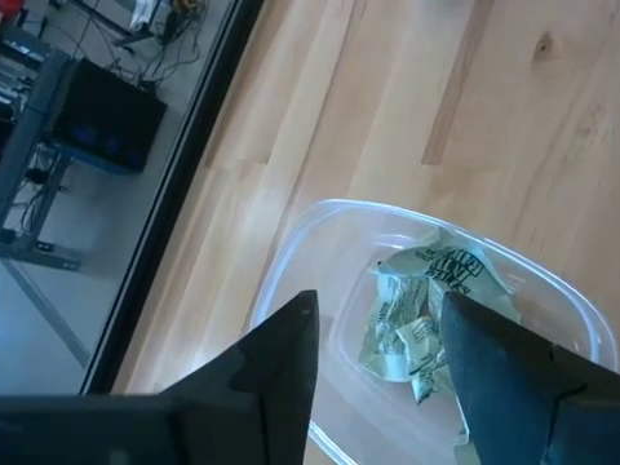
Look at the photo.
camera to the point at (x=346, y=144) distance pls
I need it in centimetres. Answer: 26.5
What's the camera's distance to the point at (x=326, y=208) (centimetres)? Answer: 26.0
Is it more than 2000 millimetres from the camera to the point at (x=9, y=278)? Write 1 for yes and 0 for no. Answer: 1
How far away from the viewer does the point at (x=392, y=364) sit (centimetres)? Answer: 19.1
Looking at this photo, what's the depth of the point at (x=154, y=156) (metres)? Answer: 2.350
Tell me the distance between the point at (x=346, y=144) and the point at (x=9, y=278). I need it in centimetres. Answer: 369.2
